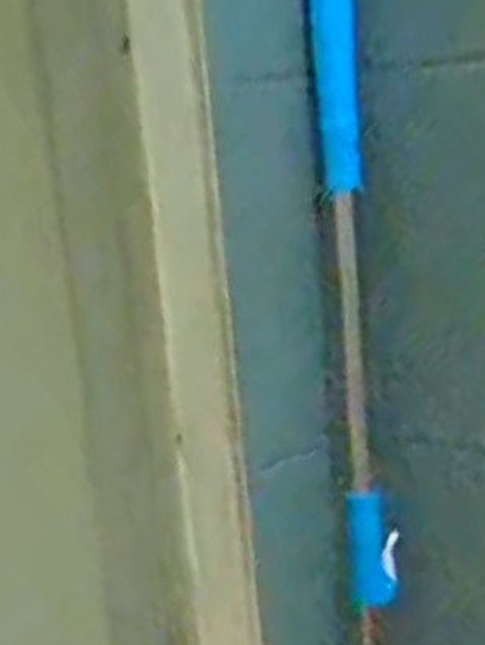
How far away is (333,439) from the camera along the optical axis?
100.2 centimetres

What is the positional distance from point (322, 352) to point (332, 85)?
0.215 m

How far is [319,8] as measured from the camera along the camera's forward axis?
97.7 centimetres

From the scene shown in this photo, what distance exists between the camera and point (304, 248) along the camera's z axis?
0.990 meters

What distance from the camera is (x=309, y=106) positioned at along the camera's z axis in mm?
994

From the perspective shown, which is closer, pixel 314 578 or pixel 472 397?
pixel 472 397

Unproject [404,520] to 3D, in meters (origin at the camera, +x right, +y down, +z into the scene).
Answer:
(0.137, 0.167, 0.985)

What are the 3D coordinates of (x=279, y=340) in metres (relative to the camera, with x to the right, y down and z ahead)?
(0.031, 0.015, 1.001)

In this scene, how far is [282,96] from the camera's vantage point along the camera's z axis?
99.6cm

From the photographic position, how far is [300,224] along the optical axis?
0.987 meters

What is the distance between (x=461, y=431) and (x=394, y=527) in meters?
0.120

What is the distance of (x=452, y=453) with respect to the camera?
937 mm

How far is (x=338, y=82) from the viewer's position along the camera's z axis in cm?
98.8

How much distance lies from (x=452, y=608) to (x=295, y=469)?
180 mm

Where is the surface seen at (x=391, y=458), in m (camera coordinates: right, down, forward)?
(0.126, 0.114, 0.991)

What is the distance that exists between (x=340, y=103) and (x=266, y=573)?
41.0cm

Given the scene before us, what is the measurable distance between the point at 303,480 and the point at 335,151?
27.8 centimetres

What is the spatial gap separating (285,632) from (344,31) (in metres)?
0.521

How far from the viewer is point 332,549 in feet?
3.350

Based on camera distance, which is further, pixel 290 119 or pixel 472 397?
pixel 290 119
